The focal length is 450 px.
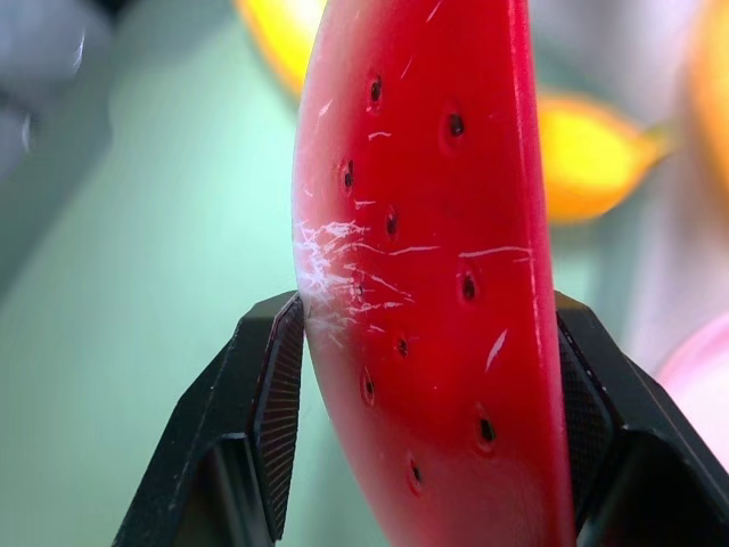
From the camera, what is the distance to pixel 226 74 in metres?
0.173

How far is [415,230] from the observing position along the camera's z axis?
0.067 meters

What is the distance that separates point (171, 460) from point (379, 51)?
68mm

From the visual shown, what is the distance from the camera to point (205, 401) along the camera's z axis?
6.4 centimetres

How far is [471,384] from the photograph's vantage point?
0.061 meters

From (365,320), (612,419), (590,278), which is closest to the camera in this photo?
(612,419)

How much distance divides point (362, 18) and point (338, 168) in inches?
1.00

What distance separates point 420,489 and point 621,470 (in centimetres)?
3.1

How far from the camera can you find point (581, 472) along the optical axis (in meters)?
0.064

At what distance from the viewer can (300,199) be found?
0.098 meters

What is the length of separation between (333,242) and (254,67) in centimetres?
12.1

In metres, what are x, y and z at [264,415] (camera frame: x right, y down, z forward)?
(-0.013, 0.021, 0.064)

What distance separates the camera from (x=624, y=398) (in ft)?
0.200

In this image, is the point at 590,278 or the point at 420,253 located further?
the point at 590,278

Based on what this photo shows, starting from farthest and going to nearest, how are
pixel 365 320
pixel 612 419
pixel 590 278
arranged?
pixel 590 278 → pixel 365 320 → pixel 612 419

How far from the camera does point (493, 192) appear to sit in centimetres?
5.7

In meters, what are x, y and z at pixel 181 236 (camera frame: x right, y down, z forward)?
(-0.062, -0.013, 0.157)

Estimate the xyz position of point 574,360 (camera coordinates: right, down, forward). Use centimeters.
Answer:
(3.3, 1.3, 6.8)

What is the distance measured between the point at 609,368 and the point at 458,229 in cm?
3.1

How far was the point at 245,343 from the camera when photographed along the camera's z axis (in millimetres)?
74

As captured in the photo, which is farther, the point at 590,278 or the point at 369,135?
the point at 590,278

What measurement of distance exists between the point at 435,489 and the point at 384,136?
0.057 m
